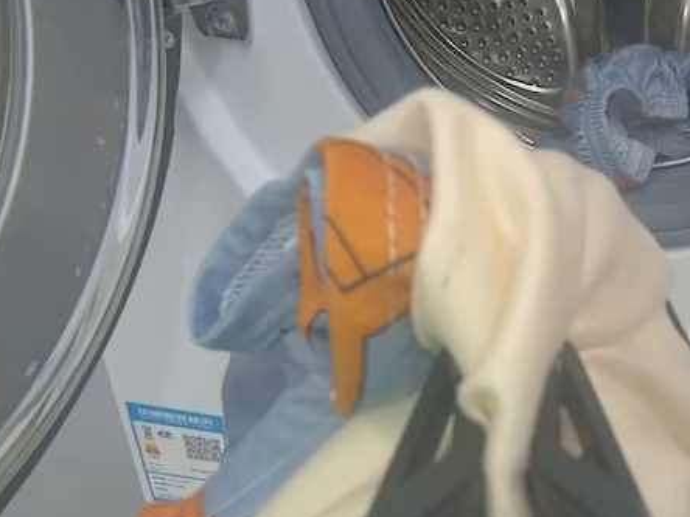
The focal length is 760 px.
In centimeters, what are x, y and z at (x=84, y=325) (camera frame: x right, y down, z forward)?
(-7.5, 2.1, 25.0)

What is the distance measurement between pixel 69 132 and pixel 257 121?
6.04 inches

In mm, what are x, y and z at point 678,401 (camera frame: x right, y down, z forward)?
(49, 22, 105)

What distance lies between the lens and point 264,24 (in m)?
0.400

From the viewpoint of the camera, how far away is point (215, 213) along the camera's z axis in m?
0.442

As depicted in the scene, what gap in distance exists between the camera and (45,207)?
0.960ft

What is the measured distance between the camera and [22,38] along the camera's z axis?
11.01 inches

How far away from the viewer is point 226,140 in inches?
16.95

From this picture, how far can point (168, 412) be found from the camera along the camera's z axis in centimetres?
55.2

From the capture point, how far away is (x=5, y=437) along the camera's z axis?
244 mm

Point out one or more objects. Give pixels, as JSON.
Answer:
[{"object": "cream garment", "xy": [529, 253]}]

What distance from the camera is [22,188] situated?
0.961 feet
